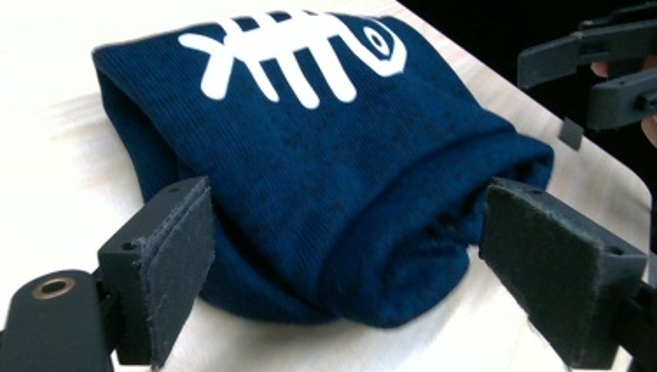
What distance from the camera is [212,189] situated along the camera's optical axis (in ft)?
0.444

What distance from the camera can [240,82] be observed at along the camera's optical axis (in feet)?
0.527

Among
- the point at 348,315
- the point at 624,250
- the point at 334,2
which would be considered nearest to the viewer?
the point at 624,250

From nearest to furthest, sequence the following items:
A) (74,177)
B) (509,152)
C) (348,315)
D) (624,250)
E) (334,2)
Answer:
1. (624,250)
2. (348,315)
3. (74,177)
4. (509,152)
5. (334,2)

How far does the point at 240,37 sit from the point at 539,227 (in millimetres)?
151

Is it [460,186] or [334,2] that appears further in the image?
[334,2]

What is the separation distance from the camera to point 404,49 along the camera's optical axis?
23.8cm

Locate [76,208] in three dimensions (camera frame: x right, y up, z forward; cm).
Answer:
(-10.4, -0.9, 15.2)

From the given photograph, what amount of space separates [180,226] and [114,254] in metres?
0.016

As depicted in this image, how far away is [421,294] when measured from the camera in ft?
0.484

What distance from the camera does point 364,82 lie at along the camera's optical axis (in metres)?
0.191

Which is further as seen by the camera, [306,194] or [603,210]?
[603,210]

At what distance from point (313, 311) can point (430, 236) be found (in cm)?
6.2

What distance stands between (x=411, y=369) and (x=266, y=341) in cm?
6.4

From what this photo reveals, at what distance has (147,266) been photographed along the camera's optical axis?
63mm

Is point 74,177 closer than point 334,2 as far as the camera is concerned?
Yes

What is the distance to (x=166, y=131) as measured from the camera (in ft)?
0.446

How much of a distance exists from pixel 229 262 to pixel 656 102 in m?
0.211

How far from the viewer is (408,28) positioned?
0.855 ft

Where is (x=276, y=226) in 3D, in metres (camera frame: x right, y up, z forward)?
(-0.019, -0.015, 0.138)

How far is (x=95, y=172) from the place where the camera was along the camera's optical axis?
0.165 m

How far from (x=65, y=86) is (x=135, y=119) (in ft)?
0.198

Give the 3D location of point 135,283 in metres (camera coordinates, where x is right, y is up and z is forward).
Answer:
(-0.032, -0.016, 0.062)
